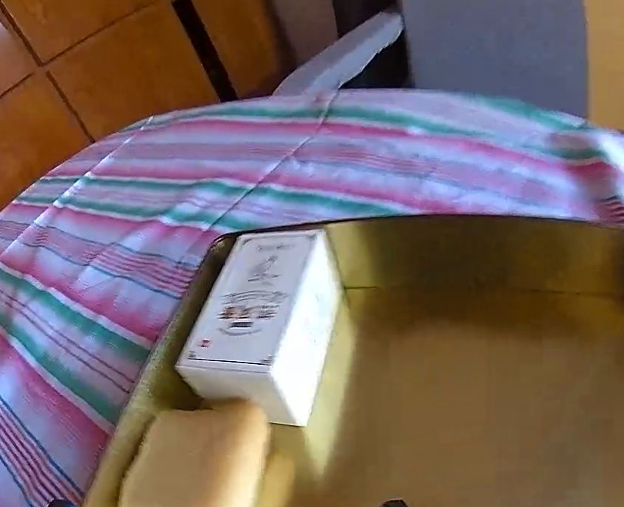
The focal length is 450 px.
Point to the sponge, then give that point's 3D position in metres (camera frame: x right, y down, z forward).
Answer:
(197, 491), at (-0.047, 0.099, 0.165)

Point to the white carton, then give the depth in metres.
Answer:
(267, 333), 0.206 metres

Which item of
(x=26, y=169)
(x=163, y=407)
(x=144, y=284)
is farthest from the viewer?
(x=26, y=169)

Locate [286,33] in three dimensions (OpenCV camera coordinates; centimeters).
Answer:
(-4.5, -71.2, 133.2)

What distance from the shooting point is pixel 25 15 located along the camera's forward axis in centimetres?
67.4

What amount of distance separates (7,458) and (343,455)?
244 mm

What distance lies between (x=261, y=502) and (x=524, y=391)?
0.471 feet

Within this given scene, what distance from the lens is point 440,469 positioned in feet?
0.608

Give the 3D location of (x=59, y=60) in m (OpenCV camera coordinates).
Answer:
(-0.469, -0.427, 0.762)

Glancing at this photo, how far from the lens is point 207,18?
3.403 ft

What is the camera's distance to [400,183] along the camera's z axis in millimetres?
360

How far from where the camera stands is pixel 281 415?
0.210 m

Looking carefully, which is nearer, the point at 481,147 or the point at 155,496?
the point at 155,496

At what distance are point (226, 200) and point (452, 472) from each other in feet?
1.004

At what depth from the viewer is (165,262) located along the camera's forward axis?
365mm

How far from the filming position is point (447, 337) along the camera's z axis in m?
0.240

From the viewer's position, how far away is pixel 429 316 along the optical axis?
25.3 centimetres

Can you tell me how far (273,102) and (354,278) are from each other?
32.4 centimetres

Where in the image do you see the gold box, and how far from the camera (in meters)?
(517, 425), 0.192 meters
